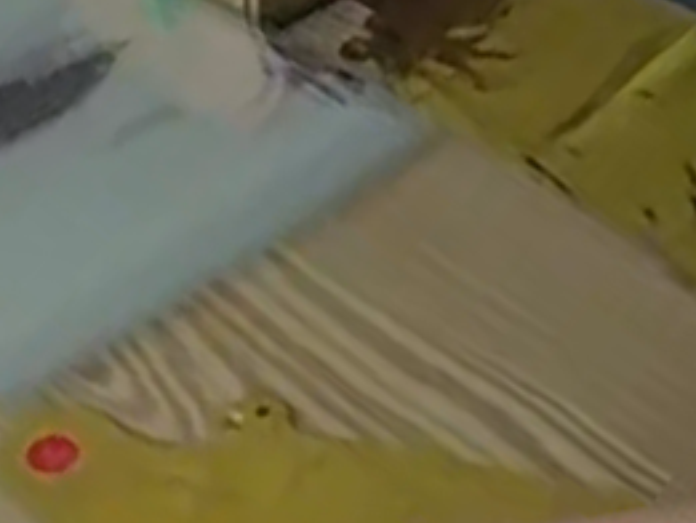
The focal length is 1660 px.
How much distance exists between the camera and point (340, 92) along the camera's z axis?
0.65 metres

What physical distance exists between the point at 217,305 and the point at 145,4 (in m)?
0.18

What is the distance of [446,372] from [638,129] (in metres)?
0.16

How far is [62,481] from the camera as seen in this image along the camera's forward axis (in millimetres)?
506

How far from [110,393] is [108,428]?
0.02 m

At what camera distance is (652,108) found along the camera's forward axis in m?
0.66

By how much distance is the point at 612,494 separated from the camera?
0.51m

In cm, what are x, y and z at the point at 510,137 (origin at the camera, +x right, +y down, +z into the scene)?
(6.4, -4.8, 64.9)

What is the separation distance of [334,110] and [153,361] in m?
0.15

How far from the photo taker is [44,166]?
62.5cm

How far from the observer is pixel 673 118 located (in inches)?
25.78

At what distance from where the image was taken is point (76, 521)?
19.46 inches

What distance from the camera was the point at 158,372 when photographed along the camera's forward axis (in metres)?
0.54

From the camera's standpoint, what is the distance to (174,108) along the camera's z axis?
0.65m

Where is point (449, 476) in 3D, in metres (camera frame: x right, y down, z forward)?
(0.031, 0.066, 0.509)

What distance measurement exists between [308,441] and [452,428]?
0.151 ft

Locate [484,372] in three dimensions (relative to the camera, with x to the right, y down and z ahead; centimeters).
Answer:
(4.5, 3.6, 54.6)

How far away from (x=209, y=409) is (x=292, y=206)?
0.364 ft

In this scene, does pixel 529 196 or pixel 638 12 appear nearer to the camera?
pixel 529 196
